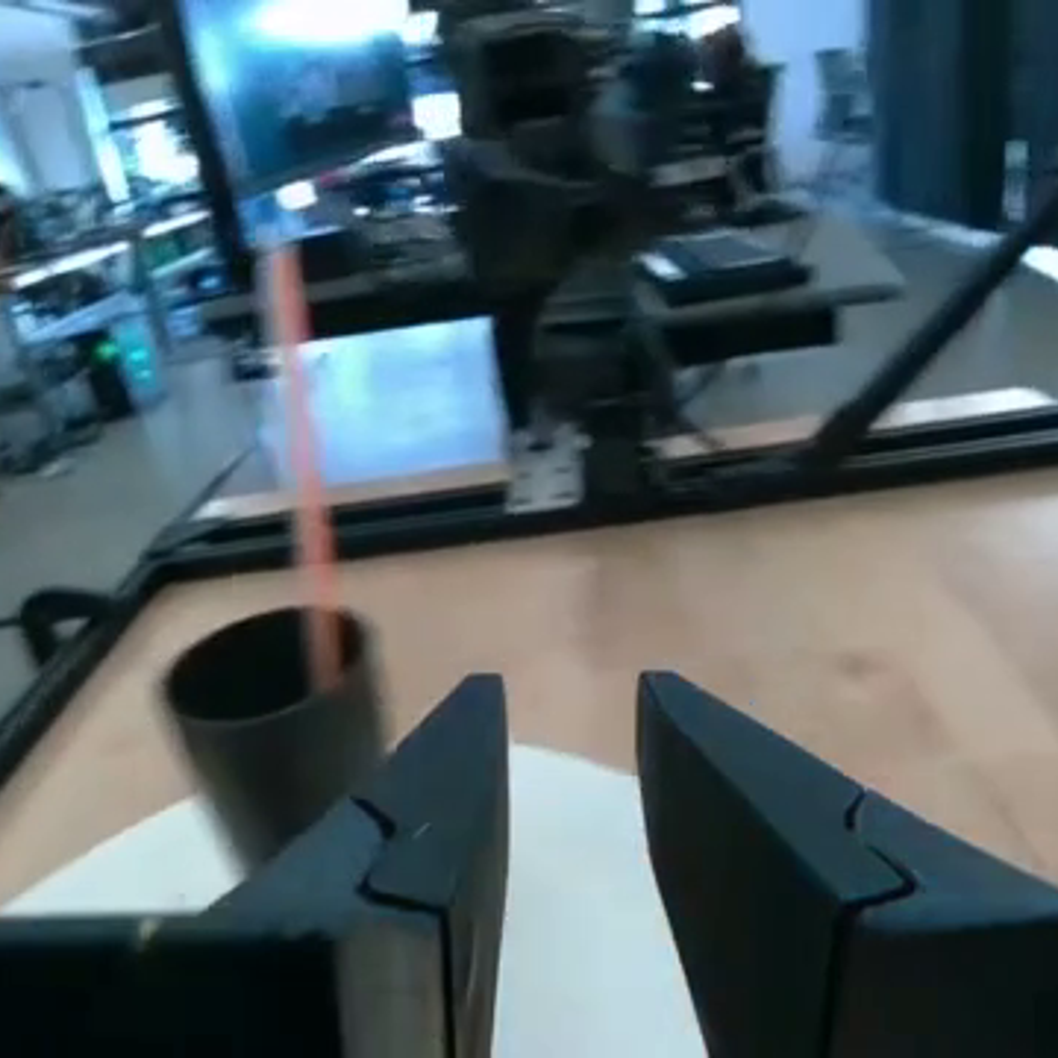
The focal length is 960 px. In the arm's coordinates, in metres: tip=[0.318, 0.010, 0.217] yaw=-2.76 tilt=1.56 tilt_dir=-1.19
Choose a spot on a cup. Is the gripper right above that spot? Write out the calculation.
Cup: at (271, 721)
Spot straight below the gripper: below the picture
Offset right in the picture ≈ -0.091 m
Offset up in the picture ≈ 0.167 m
Picture right, in the arm's axes = (cos(yaw), sin(yaw)) = (cos(-2.76), sin(-2.76)) = (-0.928, -0.372)
Picture up, in the arm's axes = (-sin(yaw), cos(yaw)) = (0.372, -0.928)
Move = offset right × picture right + offset up × picture up = -0.091 × (-0.928, -0.372) + 0.167 × (0.372, -0.928) = (0.147, -0.121) m
New position = tip + move = (0.318, 0.010) + (0.147, -0.121) = (0.465, -0.111) m
Distance to move = √(0.147² + (-0.121)²) = 0.190 m
Lined up (within 0.02 m)? 0.190 ≥ 0.02, so no
